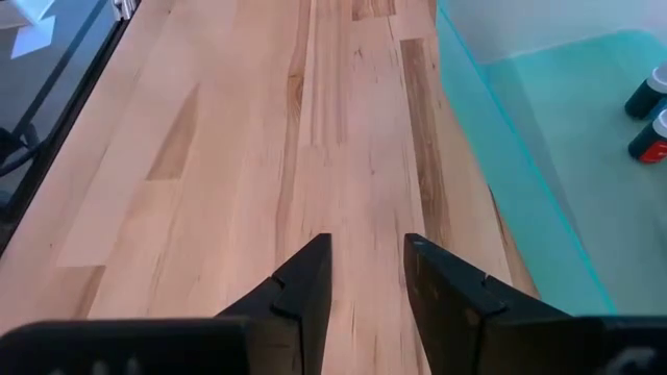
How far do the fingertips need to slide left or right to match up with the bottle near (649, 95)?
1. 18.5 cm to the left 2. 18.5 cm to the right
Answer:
2.
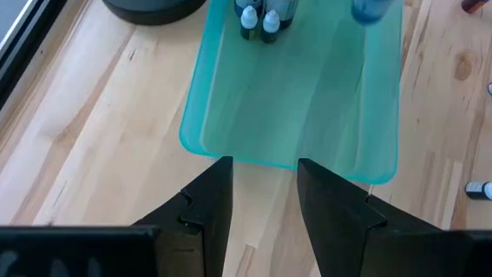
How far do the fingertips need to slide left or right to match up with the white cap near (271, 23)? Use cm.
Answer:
1.7 cm to the right
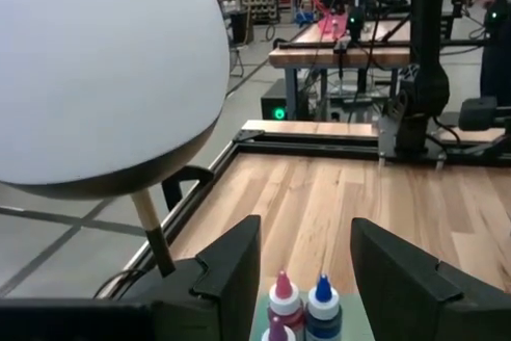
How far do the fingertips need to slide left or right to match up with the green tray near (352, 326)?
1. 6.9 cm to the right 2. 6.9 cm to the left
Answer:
1.
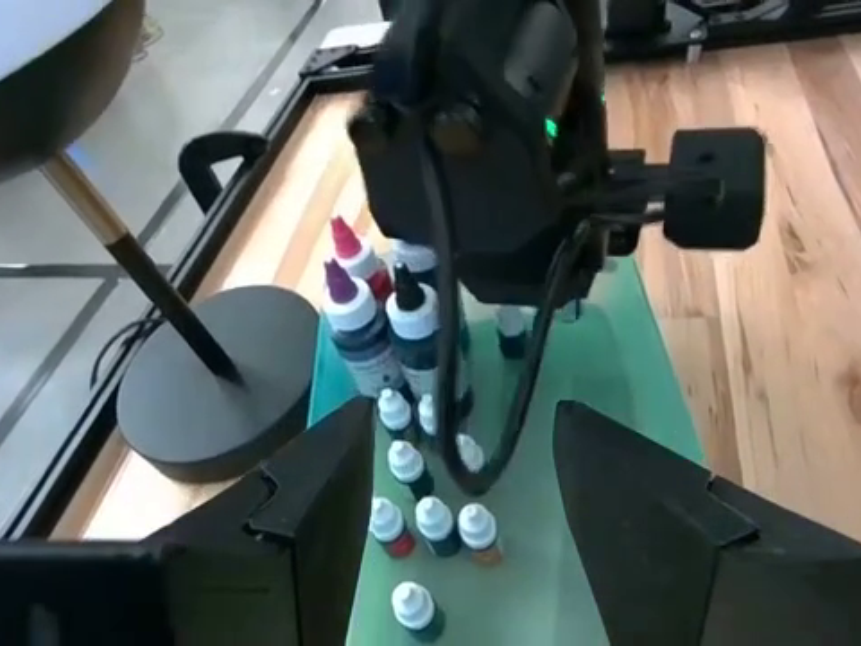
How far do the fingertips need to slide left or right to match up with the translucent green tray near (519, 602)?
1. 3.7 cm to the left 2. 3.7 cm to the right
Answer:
2.
